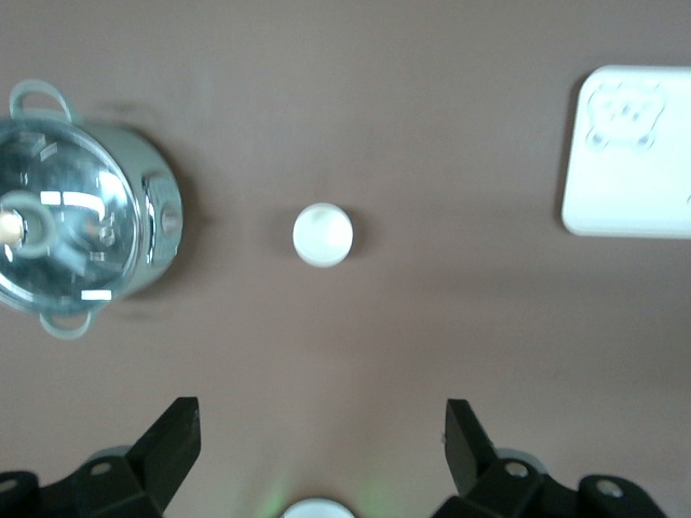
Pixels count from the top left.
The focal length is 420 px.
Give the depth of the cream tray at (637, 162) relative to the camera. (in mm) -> 581
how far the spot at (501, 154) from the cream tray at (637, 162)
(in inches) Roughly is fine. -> 7
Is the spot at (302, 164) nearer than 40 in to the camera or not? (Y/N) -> Y
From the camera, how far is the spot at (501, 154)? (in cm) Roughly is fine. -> 59
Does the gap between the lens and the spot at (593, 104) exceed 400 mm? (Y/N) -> Y
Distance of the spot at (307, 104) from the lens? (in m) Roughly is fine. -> 0.58
